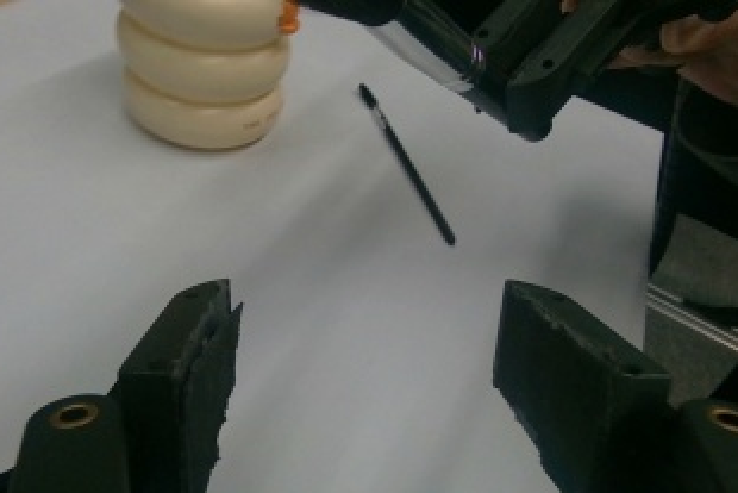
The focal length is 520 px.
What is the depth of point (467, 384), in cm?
25.4
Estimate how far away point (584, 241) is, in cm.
34.5
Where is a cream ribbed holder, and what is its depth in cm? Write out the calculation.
Pixel: (203, 48)
Endpoints: (124, 75), (282, 75)
Apparent size = 282 - 124 = 158 px
Actual size ≈ 9.2 cm
Distance from the camera = focal length · actual size / apparent size = 520 · 9.2 / 158 = 30.3 cm
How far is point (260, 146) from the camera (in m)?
0.337
